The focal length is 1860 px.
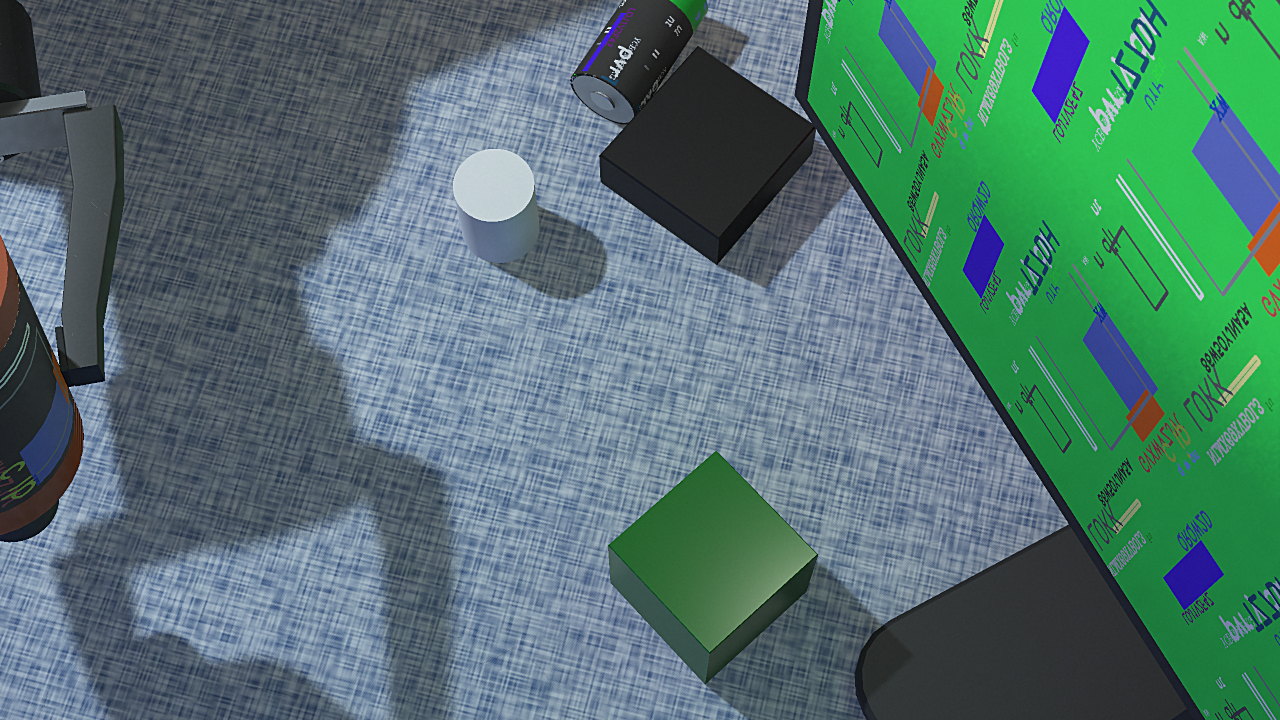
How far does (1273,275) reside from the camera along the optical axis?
17.28 inches

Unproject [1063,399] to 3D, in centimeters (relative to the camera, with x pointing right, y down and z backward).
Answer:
(13.6, 1.3, -59.5)

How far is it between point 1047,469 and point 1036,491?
0.10 meters

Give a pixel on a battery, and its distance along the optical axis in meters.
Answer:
(635, 55), 0.770 meters

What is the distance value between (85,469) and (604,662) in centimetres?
22.1

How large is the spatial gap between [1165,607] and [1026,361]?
90mm

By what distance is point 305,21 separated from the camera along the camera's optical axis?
814 mm

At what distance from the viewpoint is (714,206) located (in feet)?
2.47

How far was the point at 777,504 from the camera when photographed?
73.2 cm

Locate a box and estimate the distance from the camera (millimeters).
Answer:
(707, 154), 760 millimeters

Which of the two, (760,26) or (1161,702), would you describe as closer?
(1161,702)

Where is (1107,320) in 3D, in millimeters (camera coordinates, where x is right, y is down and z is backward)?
(135, -11, -537)

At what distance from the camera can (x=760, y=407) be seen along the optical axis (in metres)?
0.75

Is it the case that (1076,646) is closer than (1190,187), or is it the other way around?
(1190,187)

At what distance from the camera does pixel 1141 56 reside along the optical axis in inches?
17.69

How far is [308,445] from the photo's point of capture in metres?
0.74

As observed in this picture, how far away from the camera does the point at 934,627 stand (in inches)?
27.70

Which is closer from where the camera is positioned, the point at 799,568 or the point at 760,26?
the point at 799,568

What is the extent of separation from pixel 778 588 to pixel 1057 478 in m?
0.11
